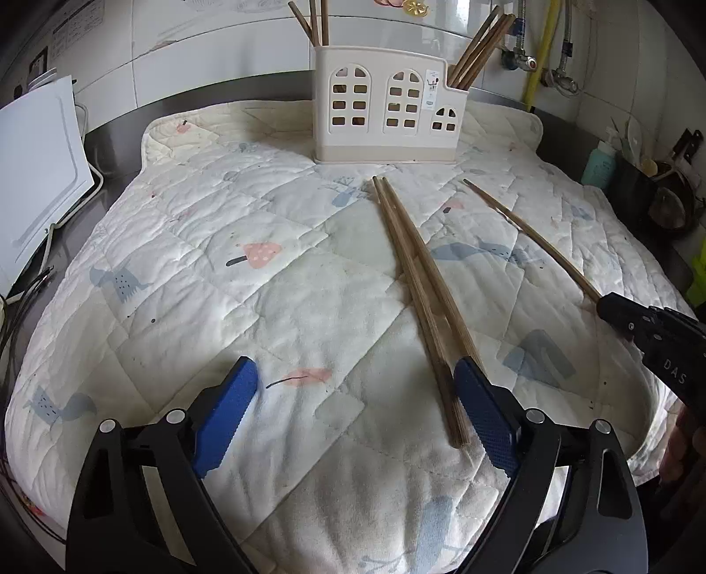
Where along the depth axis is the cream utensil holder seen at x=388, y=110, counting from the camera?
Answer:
10.3 inches, roughly.
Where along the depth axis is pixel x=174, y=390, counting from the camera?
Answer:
4.1 inches, roughly.
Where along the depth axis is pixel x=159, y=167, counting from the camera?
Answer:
12.6 inches, roughly.
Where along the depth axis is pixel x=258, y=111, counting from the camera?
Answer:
13.9 inches, roughly.
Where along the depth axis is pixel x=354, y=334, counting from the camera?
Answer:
5.4 inches, roughly.
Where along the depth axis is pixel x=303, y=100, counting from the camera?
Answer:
14.3 inches, roughly.
